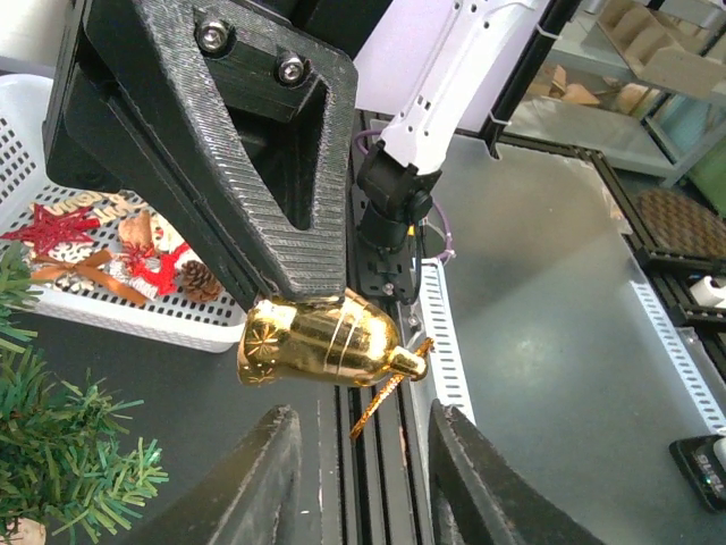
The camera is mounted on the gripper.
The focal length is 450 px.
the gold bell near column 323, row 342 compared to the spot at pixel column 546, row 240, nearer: the gold bell near column 323, row 342
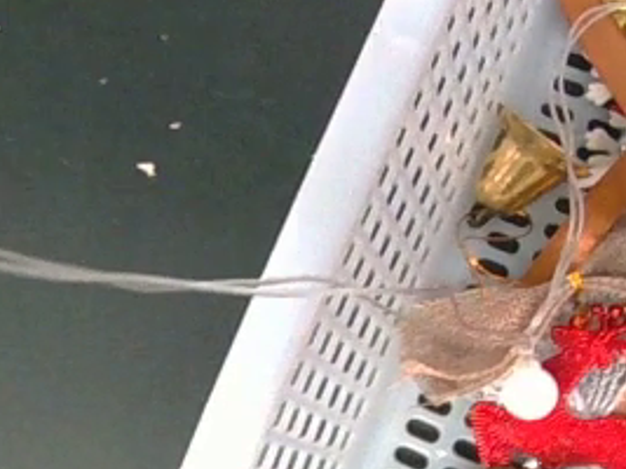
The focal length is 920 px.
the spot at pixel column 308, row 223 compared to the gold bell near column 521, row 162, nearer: the spot at pixel column 308, row 223
